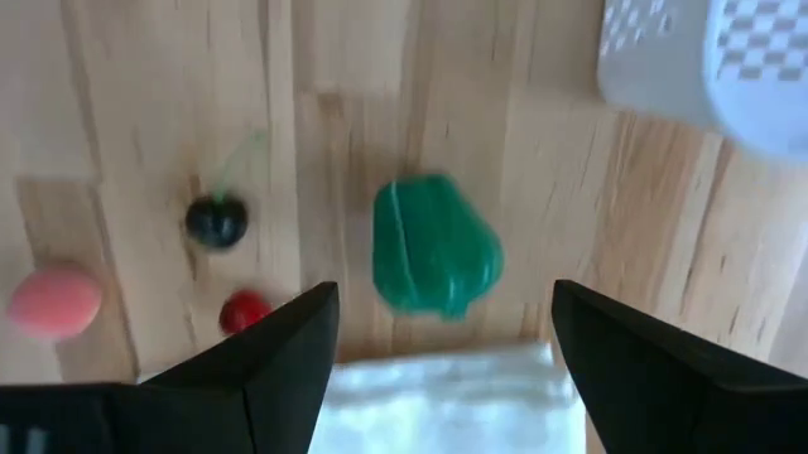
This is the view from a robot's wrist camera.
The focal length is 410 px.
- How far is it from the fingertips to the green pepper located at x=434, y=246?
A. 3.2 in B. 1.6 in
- B
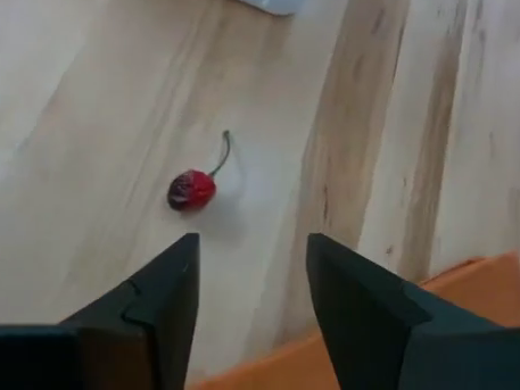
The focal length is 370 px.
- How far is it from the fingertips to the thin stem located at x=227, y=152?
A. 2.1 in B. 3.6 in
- B
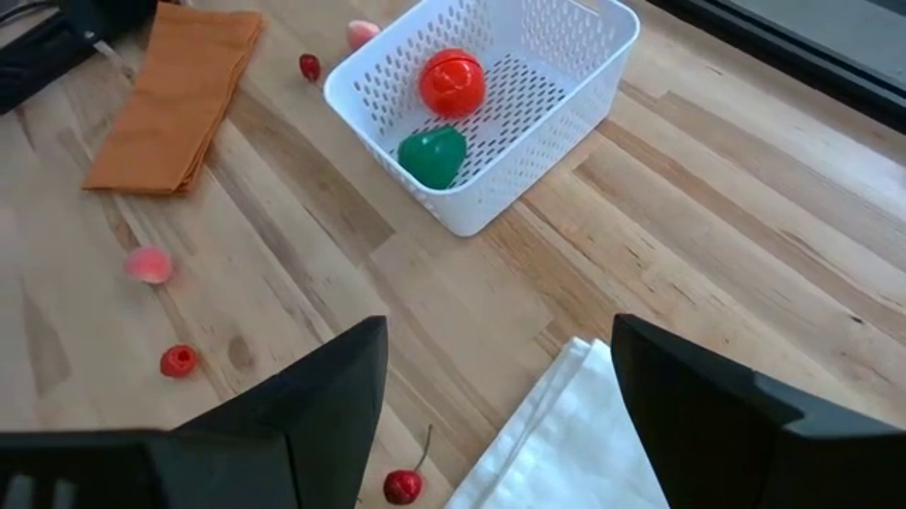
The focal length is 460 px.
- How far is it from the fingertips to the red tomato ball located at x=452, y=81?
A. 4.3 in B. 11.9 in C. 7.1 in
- B
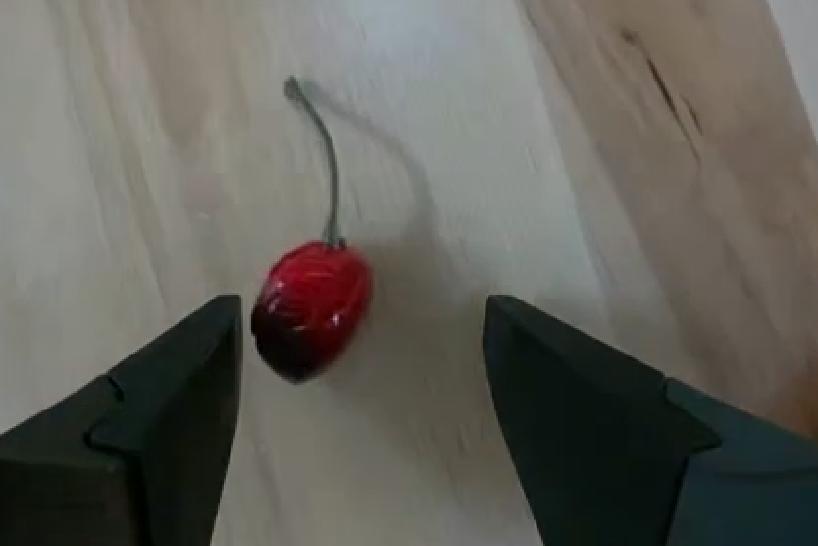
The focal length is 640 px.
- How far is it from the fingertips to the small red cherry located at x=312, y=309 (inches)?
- 0.6 in
